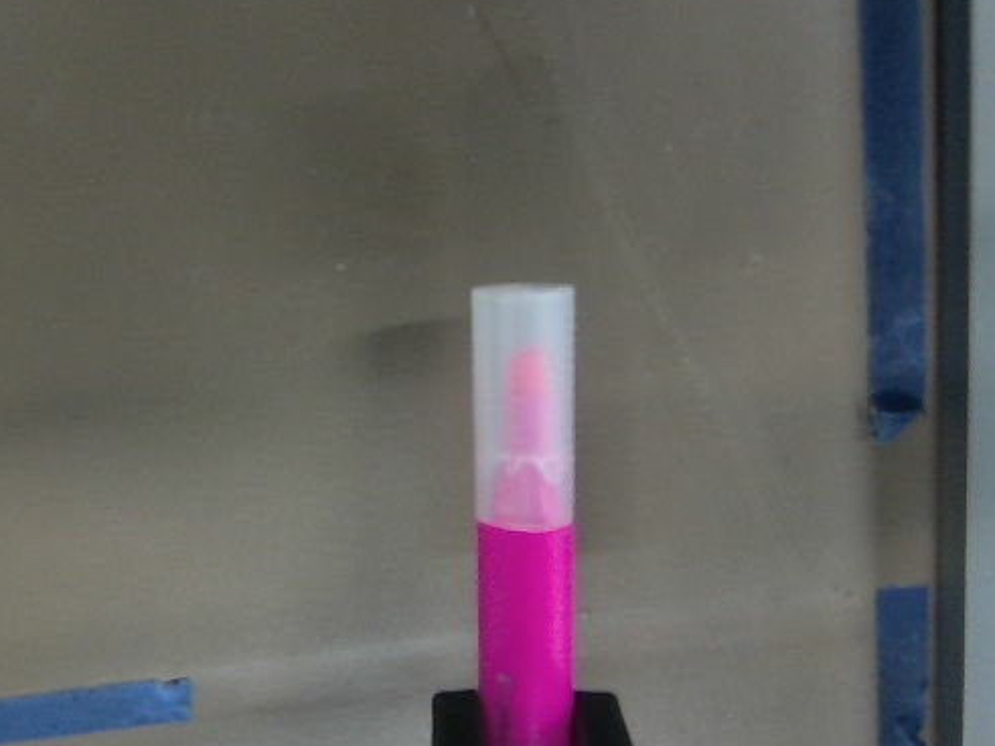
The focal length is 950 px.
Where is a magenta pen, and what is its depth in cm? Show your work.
Location: (519, 319)
Edge pixels: (479, 589), (572, 589)
Span in pixels = 572 - 479 = 93 px
Actual span ≈ 1.4 cm
Depth = focal length · actual span / span in pixels = 950 · 1.4 / 93 = 14.3 cm
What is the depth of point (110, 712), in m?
0.193
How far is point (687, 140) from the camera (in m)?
0.157
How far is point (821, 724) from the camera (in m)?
0.201
